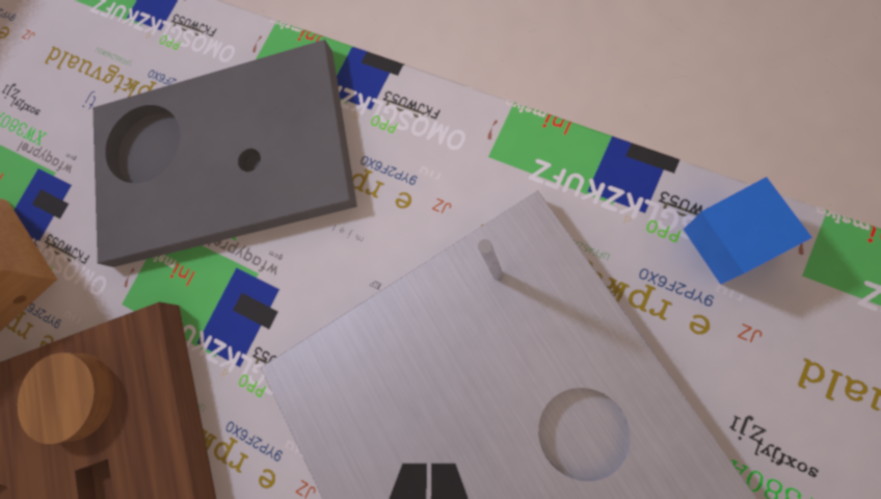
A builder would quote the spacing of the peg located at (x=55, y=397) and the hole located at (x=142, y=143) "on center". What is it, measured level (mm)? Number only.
136

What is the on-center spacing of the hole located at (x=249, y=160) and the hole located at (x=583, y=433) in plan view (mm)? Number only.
212

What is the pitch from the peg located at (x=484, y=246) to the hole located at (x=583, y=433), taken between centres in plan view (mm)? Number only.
76

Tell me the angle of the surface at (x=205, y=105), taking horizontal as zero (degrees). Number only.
0

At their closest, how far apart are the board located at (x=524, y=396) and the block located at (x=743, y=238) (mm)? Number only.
44

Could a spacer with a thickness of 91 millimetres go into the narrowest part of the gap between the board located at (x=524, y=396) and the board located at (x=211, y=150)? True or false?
False

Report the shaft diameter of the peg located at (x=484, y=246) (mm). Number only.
5

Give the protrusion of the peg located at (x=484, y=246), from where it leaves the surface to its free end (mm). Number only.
61

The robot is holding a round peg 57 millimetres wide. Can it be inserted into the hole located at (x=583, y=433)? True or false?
False

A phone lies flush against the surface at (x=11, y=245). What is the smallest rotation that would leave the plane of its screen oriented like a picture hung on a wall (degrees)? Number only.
0

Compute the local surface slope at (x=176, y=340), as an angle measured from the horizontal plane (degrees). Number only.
90

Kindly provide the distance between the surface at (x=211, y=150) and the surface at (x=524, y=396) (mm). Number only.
206

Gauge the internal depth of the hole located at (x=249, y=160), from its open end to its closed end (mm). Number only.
7

